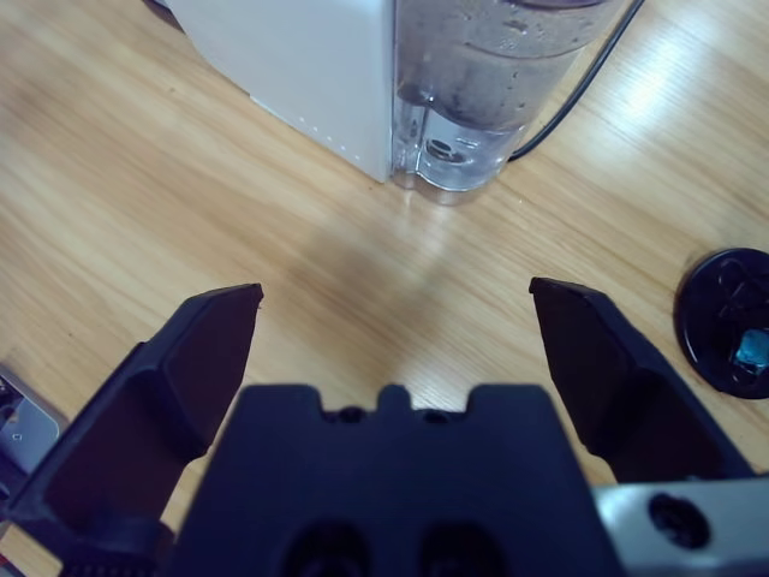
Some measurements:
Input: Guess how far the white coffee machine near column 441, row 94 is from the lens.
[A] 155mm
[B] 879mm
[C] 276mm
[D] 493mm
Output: [A]
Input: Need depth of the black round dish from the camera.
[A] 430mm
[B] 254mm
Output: [B]
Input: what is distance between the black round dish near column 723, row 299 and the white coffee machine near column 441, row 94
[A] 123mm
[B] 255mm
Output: [B]
